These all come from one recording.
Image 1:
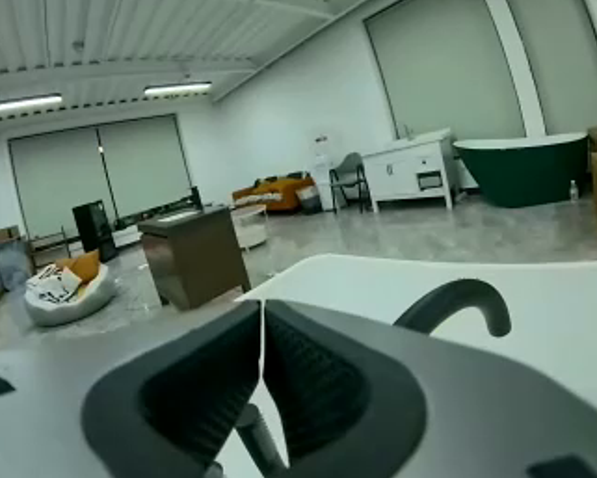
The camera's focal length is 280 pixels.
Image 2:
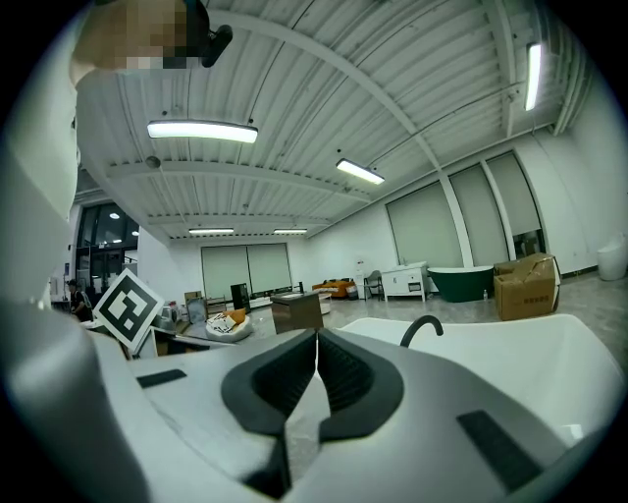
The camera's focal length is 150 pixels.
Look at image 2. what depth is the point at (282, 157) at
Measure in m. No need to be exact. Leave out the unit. 2.1
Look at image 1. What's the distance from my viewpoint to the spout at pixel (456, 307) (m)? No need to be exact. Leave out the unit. 0.2
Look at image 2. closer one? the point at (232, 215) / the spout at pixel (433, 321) spout at pixel (433, 321)
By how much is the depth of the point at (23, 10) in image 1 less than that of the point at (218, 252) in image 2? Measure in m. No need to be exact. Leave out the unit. 3.6
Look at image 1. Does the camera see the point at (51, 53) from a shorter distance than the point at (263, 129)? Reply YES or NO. YES
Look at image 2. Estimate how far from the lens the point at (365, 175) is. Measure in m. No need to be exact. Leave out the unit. 2.4
